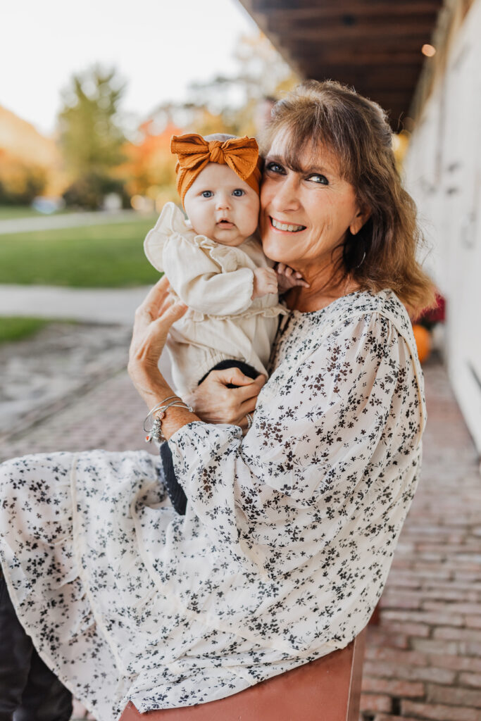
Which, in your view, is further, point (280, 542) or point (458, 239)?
point (458, 239)

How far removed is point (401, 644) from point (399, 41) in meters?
7.82

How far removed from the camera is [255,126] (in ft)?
69.6

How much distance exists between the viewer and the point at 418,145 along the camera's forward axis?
11.6 m

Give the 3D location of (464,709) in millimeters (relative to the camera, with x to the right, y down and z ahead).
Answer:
(799, 1245, 2227)

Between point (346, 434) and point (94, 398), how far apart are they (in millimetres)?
4972

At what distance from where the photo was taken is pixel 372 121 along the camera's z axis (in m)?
1.68

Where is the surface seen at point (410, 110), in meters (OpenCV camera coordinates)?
(3.79, -5.59, 13.93)

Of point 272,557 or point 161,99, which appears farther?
point 161,99

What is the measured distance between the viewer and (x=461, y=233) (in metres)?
5.66

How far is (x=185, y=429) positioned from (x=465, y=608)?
195cm

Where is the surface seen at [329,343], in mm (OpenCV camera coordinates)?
(212, -41, 1479)

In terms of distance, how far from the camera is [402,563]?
320 centimetres

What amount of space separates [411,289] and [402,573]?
1.87m

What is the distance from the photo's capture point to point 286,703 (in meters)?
1.47

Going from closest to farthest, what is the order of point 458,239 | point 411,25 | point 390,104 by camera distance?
point 458,239, point 411,25, point 390,104

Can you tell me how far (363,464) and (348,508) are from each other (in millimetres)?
152

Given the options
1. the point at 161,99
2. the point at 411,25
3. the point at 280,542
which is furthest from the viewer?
the point at 161,99

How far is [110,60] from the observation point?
1982 inches

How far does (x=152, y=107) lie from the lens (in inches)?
1373

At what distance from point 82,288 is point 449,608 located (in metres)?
11.0

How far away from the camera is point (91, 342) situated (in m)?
8.39

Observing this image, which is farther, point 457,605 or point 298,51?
point 298,51
